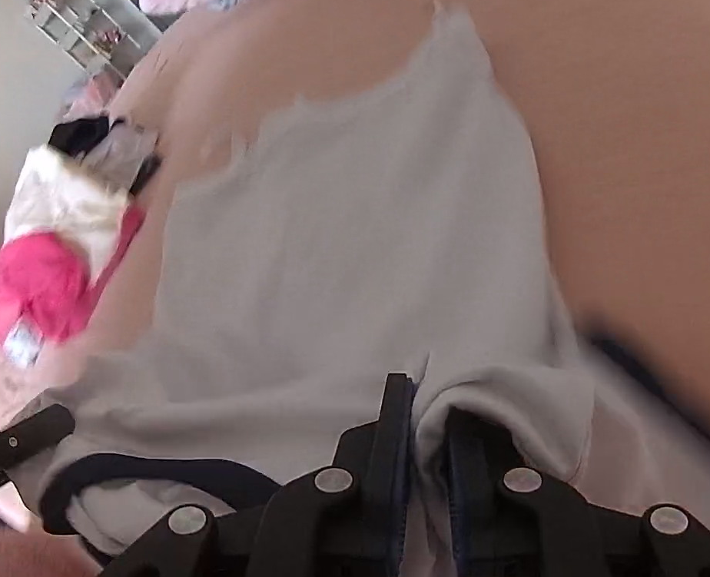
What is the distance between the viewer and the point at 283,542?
2.61 inches

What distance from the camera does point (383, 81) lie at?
346mm

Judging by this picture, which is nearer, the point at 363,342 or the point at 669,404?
the point at 669,404

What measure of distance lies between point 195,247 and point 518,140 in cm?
27.4

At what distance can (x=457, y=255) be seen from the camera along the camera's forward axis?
21.9cm

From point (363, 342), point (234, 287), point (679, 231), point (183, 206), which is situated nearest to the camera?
point (679, 231)

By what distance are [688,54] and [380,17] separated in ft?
1.051

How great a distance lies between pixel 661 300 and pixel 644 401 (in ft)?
0.138

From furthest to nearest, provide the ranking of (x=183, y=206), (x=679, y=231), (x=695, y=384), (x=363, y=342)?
(x=183, y=206) > (x=363, y=342) > (x=679, y=231) > (x=695, y=384)

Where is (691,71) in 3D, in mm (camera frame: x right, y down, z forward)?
(180, -120, 192)

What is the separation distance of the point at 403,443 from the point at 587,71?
0.249m

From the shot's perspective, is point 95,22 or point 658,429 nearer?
point 658,429

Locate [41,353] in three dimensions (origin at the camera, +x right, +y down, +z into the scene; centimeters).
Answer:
(-44.4, 9.4, 55.7)

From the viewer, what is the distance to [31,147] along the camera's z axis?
1.845 metres

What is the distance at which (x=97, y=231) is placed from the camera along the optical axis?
1.716 ft

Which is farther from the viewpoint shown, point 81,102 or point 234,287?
point 81,102

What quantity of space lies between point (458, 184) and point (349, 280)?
7.8 cm

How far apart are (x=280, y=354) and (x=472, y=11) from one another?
309mm

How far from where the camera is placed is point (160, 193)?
0.522 meters

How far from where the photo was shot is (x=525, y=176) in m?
0.220

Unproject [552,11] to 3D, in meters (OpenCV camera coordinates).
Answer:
(0.138, -0.204, 0.282)

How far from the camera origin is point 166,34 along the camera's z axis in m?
1.207

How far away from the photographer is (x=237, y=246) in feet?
1.127
